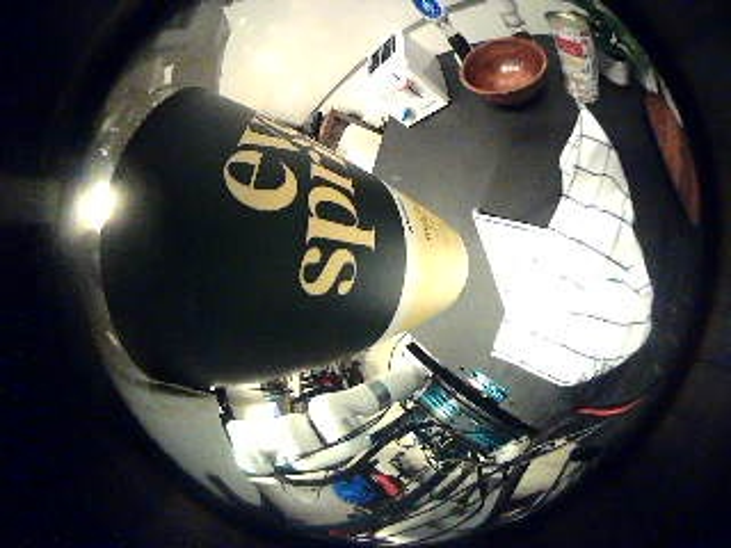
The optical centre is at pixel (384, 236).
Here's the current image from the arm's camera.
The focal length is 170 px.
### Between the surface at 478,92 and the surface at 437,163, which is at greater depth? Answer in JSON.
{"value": "surface at 437,163"}

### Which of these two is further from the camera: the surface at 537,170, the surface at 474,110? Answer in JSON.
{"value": "surface at 474,110"}

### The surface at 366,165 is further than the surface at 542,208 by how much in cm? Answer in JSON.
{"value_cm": 81.8}

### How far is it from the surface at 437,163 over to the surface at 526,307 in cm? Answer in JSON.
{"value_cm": 37.5}

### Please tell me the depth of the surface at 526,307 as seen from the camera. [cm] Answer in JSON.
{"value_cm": 22.1}

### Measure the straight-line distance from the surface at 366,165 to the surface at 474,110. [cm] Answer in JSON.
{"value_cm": 80.5}

